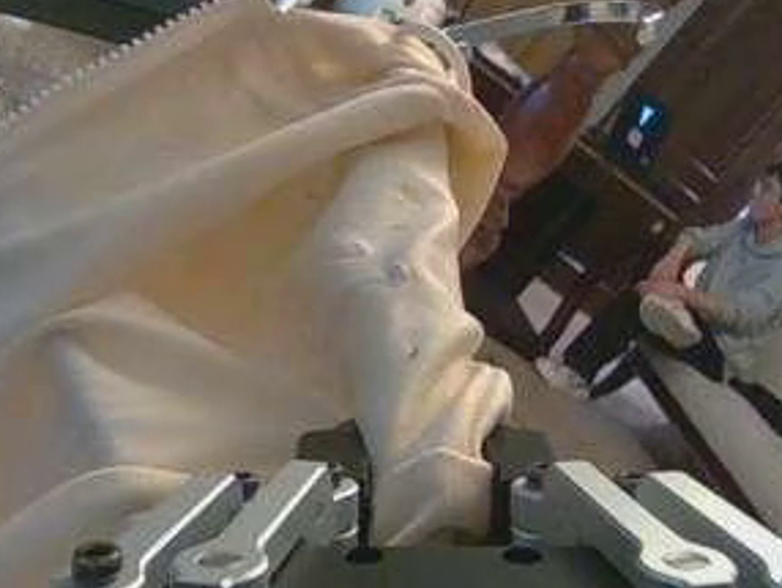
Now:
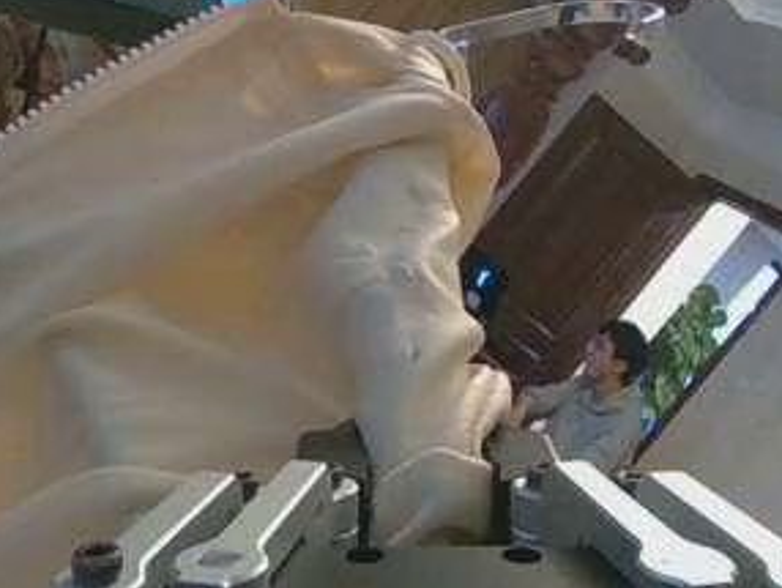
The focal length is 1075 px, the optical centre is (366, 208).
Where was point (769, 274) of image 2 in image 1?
out of view
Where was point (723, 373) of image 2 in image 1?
out of view
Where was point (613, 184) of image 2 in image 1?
out of view
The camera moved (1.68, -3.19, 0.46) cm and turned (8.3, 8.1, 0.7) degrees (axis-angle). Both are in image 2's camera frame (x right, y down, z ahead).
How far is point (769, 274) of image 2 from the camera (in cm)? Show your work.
Same point in image 1: out of view, so can't triangulate
Depth by eye: about 491.7 cm
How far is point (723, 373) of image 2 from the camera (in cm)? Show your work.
Same point in image 1: out of view, so can't triangulate
Depth by eye: about 477.1 cm
